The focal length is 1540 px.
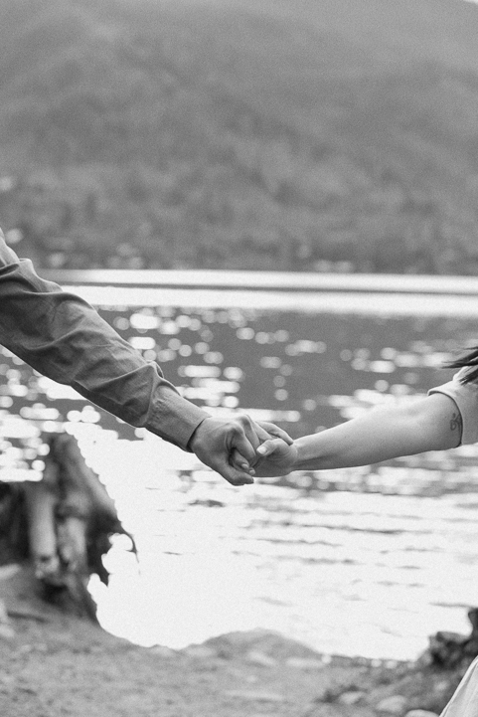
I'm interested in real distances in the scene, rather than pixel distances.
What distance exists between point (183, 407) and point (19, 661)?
5.63 meters

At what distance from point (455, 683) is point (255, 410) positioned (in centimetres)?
2860

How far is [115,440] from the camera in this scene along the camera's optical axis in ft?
109

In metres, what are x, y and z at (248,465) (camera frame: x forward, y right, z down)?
(3.70, 0.02, 0.26)

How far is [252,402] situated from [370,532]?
757 inches

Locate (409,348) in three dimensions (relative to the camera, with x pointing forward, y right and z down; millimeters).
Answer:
(67102, 7450, -436)

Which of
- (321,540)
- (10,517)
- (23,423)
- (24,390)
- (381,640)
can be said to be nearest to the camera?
(10,517)

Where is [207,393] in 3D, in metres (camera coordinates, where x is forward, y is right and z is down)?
(40.16, -0.82, 0.90)

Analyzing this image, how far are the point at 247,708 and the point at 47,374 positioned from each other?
5111 millimetres

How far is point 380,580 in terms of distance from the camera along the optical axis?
16.5 m

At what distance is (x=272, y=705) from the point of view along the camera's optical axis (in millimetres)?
8395

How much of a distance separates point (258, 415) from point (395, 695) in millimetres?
25565

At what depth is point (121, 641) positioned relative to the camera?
32.4ft

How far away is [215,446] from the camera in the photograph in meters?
3.56

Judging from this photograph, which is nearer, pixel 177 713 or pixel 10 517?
pixel 177 713

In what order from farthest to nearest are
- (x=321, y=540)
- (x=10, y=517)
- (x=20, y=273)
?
(x=321, y=540)
(x=10, y=517)
(x=20, y=273)

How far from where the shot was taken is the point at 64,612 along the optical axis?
10337 millimetres

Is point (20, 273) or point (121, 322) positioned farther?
point (121, 322)

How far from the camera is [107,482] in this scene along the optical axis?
25.5m

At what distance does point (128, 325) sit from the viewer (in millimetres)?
73171

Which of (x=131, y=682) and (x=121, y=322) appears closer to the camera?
(x=131, y=682)

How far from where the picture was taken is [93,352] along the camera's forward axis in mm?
3373

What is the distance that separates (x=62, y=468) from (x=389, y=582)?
6.07 meters
